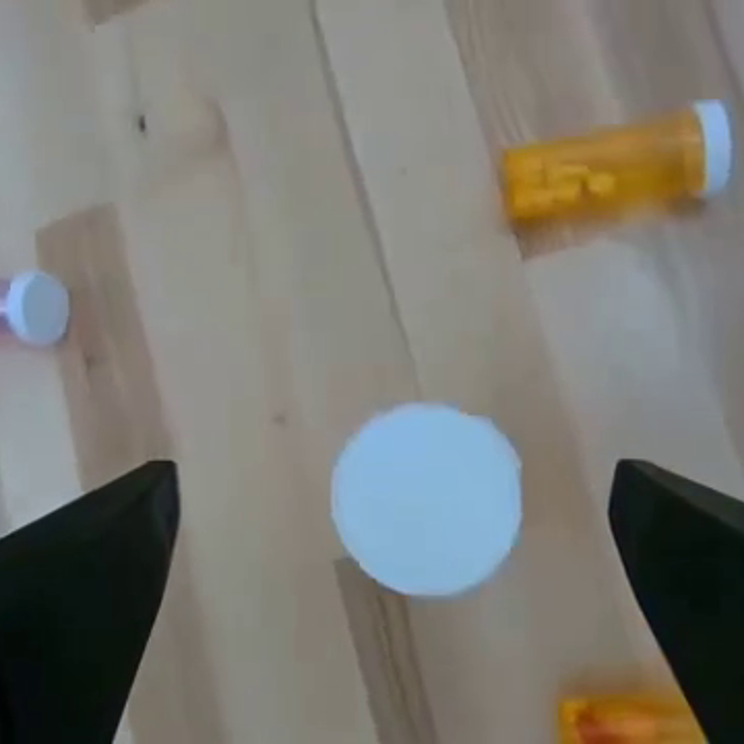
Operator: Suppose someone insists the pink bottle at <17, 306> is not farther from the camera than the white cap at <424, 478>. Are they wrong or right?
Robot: Wrong.
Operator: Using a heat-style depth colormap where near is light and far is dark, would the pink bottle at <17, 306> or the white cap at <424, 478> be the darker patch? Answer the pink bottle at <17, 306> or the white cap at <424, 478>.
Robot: The pink bottle.
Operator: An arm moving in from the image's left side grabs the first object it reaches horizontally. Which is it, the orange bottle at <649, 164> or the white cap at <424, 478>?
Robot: The white cap.
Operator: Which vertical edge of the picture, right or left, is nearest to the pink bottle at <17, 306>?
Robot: Left.
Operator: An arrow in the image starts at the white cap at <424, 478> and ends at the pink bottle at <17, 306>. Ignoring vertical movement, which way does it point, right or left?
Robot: Left.
